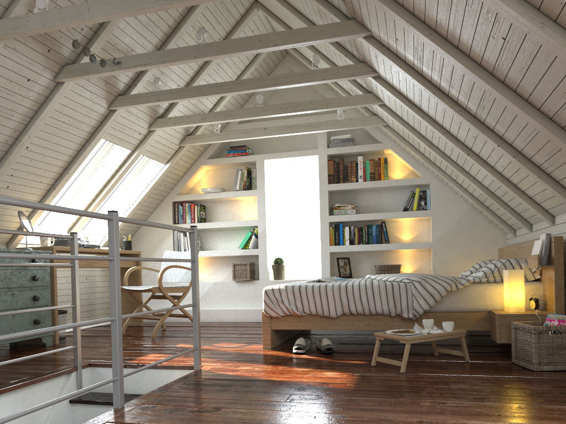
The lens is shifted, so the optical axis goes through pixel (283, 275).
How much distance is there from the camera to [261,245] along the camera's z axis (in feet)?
17.6

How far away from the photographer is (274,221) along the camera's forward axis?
552cm

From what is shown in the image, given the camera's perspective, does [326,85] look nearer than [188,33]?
No

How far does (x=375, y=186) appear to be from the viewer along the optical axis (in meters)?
5.02

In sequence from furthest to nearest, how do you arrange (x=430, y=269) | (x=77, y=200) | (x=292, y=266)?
1. (x=292, y=266)
2. (x=430, y=269)
3. (x=77, y=200)

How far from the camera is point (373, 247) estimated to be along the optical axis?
16.5ft

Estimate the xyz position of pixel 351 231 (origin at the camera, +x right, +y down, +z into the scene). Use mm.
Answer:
(726, -465, 5127)

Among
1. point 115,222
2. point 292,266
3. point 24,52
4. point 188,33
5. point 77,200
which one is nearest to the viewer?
point 115,222

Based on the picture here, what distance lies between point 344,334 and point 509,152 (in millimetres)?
2039

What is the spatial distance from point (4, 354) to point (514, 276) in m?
3.50

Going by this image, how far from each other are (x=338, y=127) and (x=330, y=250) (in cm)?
127

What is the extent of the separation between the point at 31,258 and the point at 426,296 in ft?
7.40

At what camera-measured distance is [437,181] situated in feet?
15.9

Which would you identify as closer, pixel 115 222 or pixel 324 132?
pixel 115 222

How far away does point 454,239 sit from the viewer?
4.83 metres

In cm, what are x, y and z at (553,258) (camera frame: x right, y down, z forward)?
(153, -9, 276)

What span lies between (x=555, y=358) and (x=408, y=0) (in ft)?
6.14

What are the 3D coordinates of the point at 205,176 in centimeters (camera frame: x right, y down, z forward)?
(-92, -116, 573)

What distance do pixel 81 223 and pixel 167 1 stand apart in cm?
283

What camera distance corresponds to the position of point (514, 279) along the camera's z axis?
2857mm

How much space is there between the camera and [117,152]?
4.52 m

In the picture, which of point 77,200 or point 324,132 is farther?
point 324,132

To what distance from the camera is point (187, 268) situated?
14.3ft
